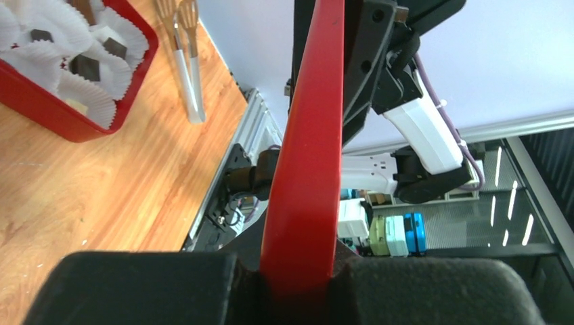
Operator: What distance separates point <537, 246> from the camera?
Robot: 3.163 metres
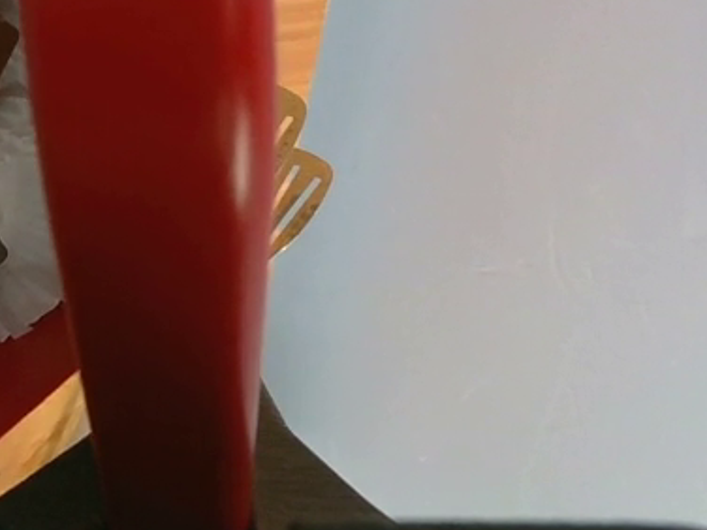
Operator: What distance separates point <363, 435> from the camera?
Robot: 0.621 metres
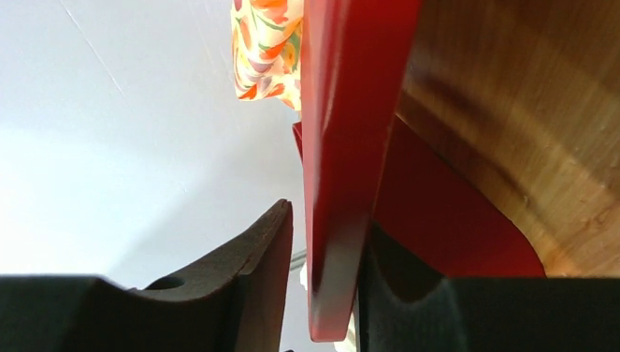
Operator: What distance separates point <158, 261> from the camera?
Robot: 0.935 metres
